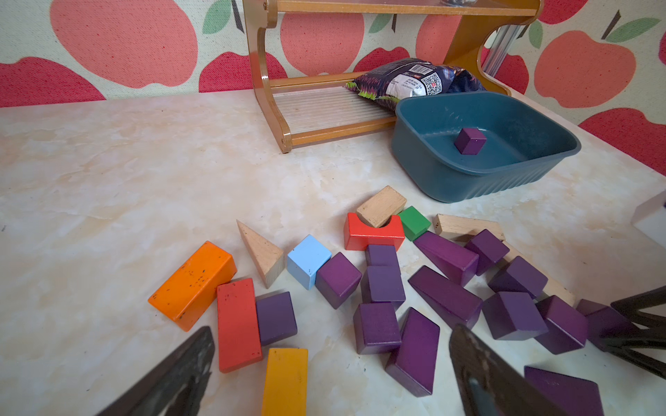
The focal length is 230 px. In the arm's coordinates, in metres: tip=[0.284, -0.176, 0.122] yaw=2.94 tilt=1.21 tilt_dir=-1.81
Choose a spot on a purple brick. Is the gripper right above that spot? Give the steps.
Purple brick: pixel (412, 360)
Where the gripper would land: (313, 379)
Offset right in the image ≈ 0.073 m
Offset up in the image ≈ 0.009 m
Image right, in the arm's axes = (cos(yaw), sin(yaw)) = (cos(2.94), sin(2.94)) = (-0.980, 0.200)
Image up, in the arm's axes = (-sin(yaw), cos(yaw)) = (-0.200, -0.980)
Move = offset right * image right + offset up * image up = 0.073 * (-0.980, 0.200) + 0.009 * (-0.200, -0.980) = (-0.073, 0.006) m
New position = tip + move = (0.284, -0.176) + (-0.073, 0.006) = (0.211, -0.170) m
Length of the move = sqrt((-0.073)^2 + 0.006^2) = 0.073 m
Lined up (within 0.02 m)? 0.073 >= 0.02, so no
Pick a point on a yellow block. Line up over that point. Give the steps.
Yellow block: pixel (285, 389)
Where the gripper would land: (313, 379)
Offset right in the image ≈ -0.020 m
Offset up in the image ≈ -0.007 m
Image right, in the arm's axes = (cos(yaw), sin(yaw)) = (cos(2.94), sin(2.94)) = (-0.980, 0.200)
Image up, in the arm's axes = (-sin(yaw), cos(yaw)) = (-0.200, -0.980)
Move = offset right * image right + offset up * image up = -0.020 * (-0.980, 0.200) + (-0.007) * (-0.200, -0.980) = (0.021, 0.003) m
New position = tip + move = (0.284, -0.176) + (0.021, 0.003) = (0.305, -0.173) m
Length of the move = sqrt(0.021^2 + 0.003^2) = 0.021 m
Lined up already (within 0.02 m)? 0.021 >= 0.02, so no
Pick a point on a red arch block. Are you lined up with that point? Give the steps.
Red arch block: pixel (361, 234)
Where the gripper would land: (313, 379)
Offset right in the image ≈ 0.042 m
Offset up in the image ≈ 0.109 m
Image right, in the arm's axes = (cos(yaw), sin(yaw)) = (cos(2.94), sin(2.94)) = (-0.980, 0.200)
Image up, in the arm's axes = (-sin(yaw), cos(yaw)) = (-0.200, -0.980)
Move = offset right * image right + offset up * image up = 0.042 * (-0.980, 0.200) + 0.109 * (-0.200, -0.980) = (-0.063, -0.098) m
New position = tip + move = (0.284, -0.176) + (-0.063, -0.098) = (0.221, -0.274) m
Length of the move = sqrt((-0.063)^2 + (-0.098)^2) = 0.117 m
Lined up (within 0.02 m)? 0.117 >= 0.02, so no
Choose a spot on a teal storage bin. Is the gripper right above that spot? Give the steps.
Teal storage bin: pixel (528, 143)
Where the gripper would land: (313, 379)
Offset right in the image ≈ 0.319 m
Offset up in the image ≈ 0.281 m
Image right, in the arm's axes = (cos(yaw), sin(yaw)) = (cos(2.94), sin(2.94)) = (-0.980, 0.200)
Image up, in the arm's axes = (-sin(yaw), cos(yaw)) = (-0.200, -0.980)
Move = offset right * image right + offset up * image up = 0.319 * (-0.980, 0.200) + 0.281 * (-0.200, -0.980) = (-0.369, -0.212) m
New position = tip + move = (0.284, -0.176) + (-0.369, -0.212) = (-0.085, -0.388) m
Length of the move = sqrt((-0.369)^2 + (-0.212)^2) = 0.426 m
Lined up (within 0.02 m)? 0.426 >= 0.02, so no
